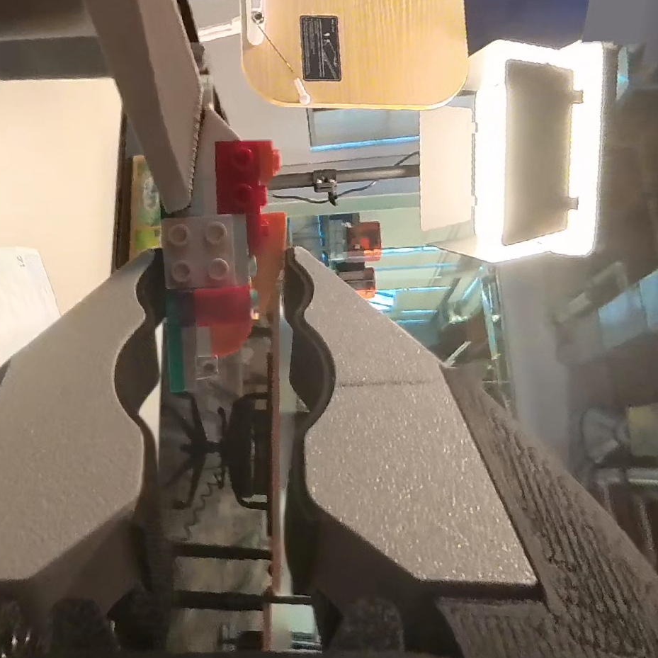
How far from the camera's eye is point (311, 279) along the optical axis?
0.391ft

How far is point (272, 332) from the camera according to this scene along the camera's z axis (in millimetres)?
2465

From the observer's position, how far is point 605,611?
6.8cm

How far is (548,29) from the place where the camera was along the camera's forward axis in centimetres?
211.0

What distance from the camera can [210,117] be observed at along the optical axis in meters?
0.121

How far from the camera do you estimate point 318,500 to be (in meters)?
0.074

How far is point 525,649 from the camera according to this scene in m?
0.064

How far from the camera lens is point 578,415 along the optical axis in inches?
200.82
